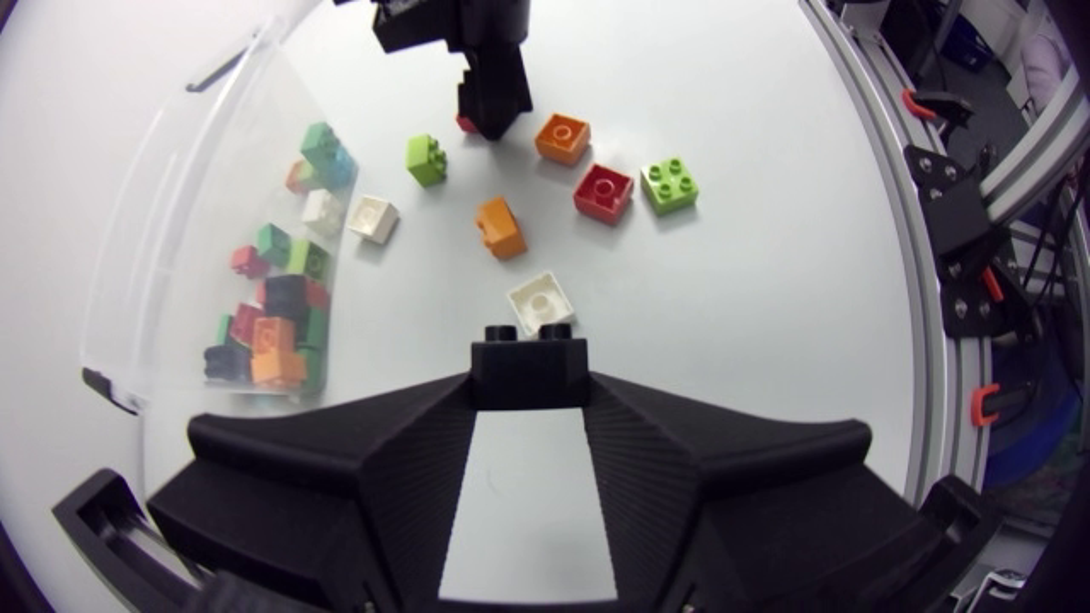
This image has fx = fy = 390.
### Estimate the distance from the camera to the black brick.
about 4.0in

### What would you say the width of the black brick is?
about 0.7in

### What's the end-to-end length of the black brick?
about 1.2in

